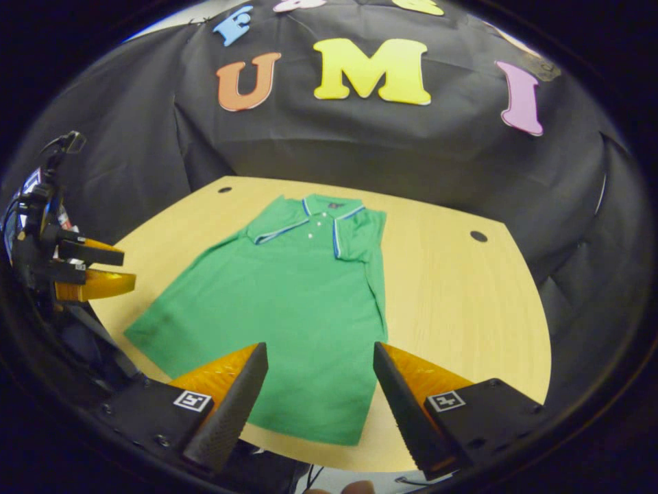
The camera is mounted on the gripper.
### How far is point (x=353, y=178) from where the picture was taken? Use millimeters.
Roughly 694 millimeters from the viewpoint.

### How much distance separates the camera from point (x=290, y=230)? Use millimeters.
That's 498 millimeters.

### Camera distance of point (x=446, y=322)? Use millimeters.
I'd estimate 293 millimeters.

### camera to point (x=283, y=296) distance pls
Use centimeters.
Looks like 34.0 centimeters.

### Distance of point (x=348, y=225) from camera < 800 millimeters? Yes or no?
yes

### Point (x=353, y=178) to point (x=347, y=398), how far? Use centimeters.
It comes to 67.9 centimeters.

